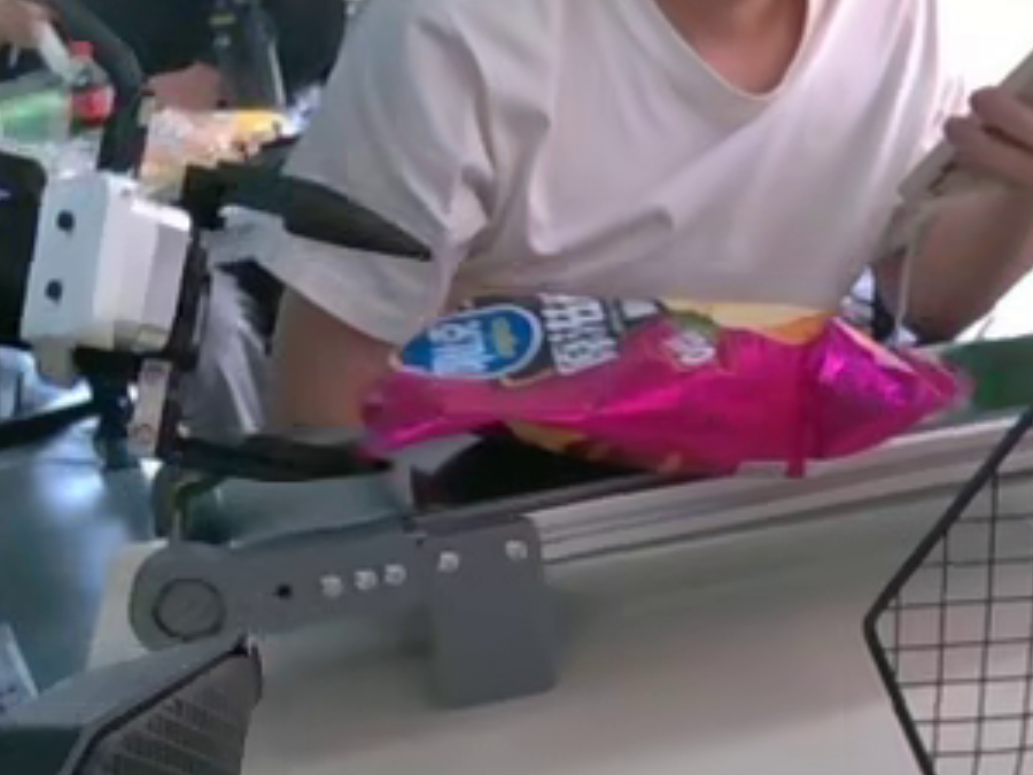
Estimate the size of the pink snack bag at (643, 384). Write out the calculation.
Actual size: about 20.2 cm
Edge pixels: (392, 370), (949, 403)
Size in the image = sqrt((949 - 392)^2 + (403 - 370)^2) = 558 px
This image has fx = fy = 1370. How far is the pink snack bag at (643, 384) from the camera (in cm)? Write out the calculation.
Depth = focal length * actual size / size in the image = 1370 * 20.2 / 558 = 49.6 cm
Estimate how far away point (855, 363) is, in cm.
48.5
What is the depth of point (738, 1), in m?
0.79
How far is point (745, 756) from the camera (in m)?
0.45
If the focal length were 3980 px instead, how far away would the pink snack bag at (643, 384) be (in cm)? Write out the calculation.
Depth = focal length * actual size / size in the image = 3980 * 20.2 / 558 = 144.1 cm
